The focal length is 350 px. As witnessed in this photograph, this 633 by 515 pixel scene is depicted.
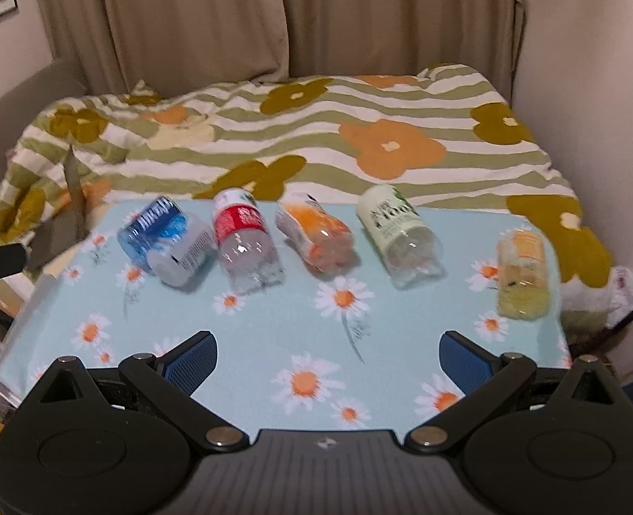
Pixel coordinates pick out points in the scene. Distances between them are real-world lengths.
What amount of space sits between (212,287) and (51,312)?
26.0 cm

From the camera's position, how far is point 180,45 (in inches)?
50.13

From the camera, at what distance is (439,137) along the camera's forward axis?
2.921ft

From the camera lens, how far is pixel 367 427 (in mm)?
276

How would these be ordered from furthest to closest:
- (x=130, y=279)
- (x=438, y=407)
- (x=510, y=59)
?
(x=510, y=59), (x=130, y=279), (x=438, y=407)

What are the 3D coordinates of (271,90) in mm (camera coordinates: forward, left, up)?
(1229, 176, 639)

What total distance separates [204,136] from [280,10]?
576 millimetres

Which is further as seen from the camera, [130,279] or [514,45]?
[514,45]

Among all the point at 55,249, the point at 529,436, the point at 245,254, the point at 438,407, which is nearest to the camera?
the point at 529,436

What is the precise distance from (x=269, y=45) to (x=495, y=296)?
4.253ft

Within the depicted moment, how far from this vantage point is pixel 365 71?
1.350 m

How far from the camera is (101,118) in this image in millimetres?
1113

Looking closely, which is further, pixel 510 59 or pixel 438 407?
pixel 510 59

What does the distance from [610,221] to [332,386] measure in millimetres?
855

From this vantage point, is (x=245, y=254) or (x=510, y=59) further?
(x=510, y=59)

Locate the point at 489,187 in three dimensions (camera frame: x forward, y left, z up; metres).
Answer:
(0.679, -0.374, 0.152)

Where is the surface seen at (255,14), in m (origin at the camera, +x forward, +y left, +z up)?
(1.123, 0.247, 0.958)

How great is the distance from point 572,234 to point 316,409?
0.494 metres

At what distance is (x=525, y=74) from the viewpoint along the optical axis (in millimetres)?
1031

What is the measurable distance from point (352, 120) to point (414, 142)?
18.7 cm

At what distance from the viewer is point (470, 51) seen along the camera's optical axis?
120.2 cm

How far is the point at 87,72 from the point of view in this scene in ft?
4.343

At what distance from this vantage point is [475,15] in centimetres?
106.1
